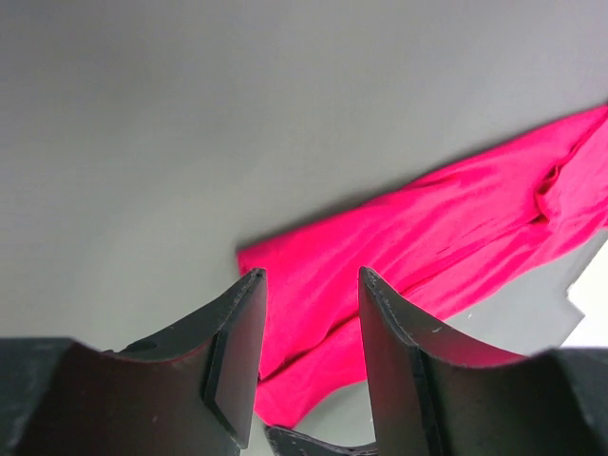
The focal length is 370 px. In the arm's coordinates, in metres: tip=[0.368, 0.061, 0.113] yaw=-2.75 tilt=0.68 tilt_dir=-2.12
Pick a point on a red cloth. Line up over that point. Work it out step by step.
Red cloth: at (448, 237)
Where the gripper would land: (223, 196)
Error right in the picture: about 0.225 m
Error up in the picture: about -0.097 m
Picture right, in the arm's axes = (cos(yaw), sin(yaw)) = (cos(-2.75), sin(-2.75)) = (-0.924, -0.382)
Picture up, in the arm's axes = (-sin(yaw), cos(yaw)) = (0.382, -0.924)
Move = error right * picture right + error up * picture up = 0.225 * (-0.924, -0.382) + (-0.097) * (0.382, -0.924) = (-0.245, 0.004) m
New position = tip + move = (0.368, 0.061) + (-0.245, 0.004) = (0.123, 0.065) m
Distance to move = sqrt((-0.245)^2 + 0.004^2) = 0.245 m
Lined up before the move (within 0.02 m)? 0.245 >= 0.02, so no
